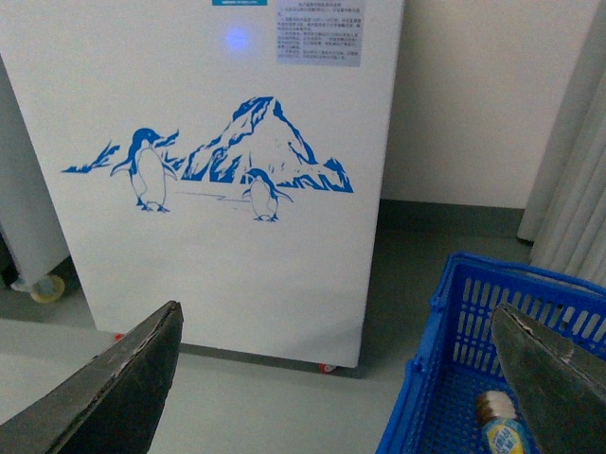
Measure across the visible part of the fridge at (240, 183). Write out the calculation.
Real span: about 51.9 cm
Edge pixels: (46, 183), (381, 183)
Span in pixels = 381 - 46 = 335 px
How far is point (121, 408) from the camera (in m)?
0.07
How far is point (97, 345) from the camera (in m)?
0.78
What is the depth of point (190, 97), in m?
0.49
